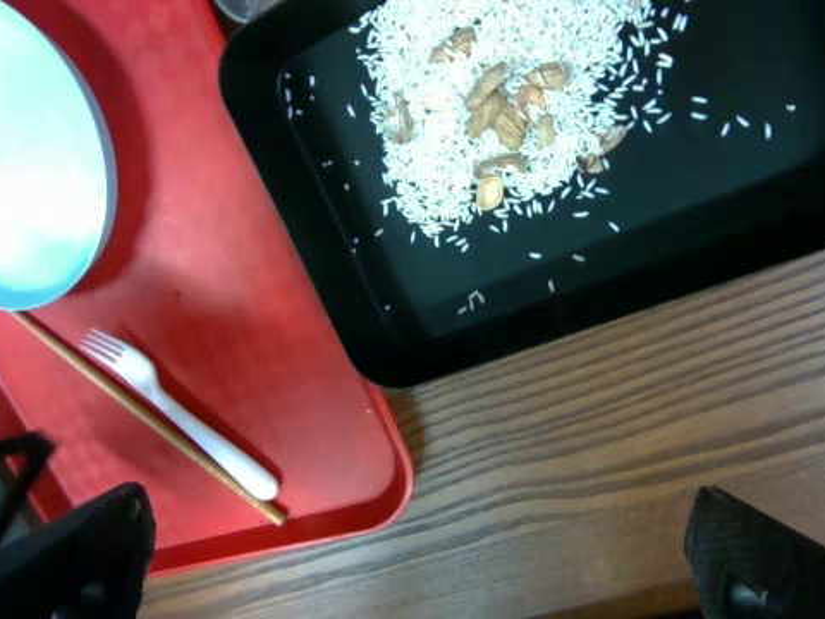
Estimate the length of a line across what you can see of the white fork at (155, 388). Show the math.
Physical size: about 16.3 cm
Edges: (89, 332), (278, 493)
Apparent size = sqrt((278 - 89)^2 + (493 - 332)^2) = 248 px
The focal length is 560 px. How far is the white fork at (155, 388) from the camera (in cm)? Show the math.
Distance from the camera = focal length * physical size / apparent size = 560 * 16.3 / 248 = 36.8 cm
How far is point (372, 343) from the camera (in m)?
0.305
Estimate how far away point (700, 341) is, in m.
0.282
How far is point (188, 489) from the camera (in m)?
0.389
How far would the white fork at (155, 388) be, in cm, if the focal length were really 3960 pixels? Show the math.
Distance from the camera = focal length * physical size / apparent size = 3960 * 16.3 / 248 = 260.3 cm
